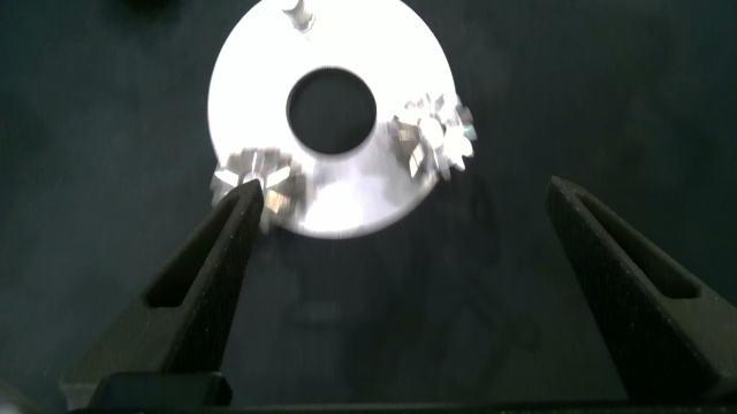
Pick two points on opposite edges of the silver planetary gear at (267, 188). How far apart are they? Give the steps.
Actual span ≈ 4.6 cm
Edges: (223, 165), (300, 205)
Span in pixels = √((300 − 223)² + (205 − 165)²) = 87 px
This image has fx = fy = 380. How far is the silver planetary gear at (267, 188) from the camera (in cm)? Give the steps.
Depth = focal length × actual span / span in pixels = 380 × 4.6 / 87 = 20.1 cm
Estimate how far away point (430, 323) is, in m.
0.229
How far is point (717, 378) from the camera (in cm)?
6.3
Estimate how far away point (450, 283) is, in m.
0.225
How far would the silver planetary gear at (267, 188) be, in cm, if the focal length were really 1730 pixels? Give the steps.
Depth = focal length × actual span / span in pixels = 1730 × 4.6 / 87 = 91.5 cm
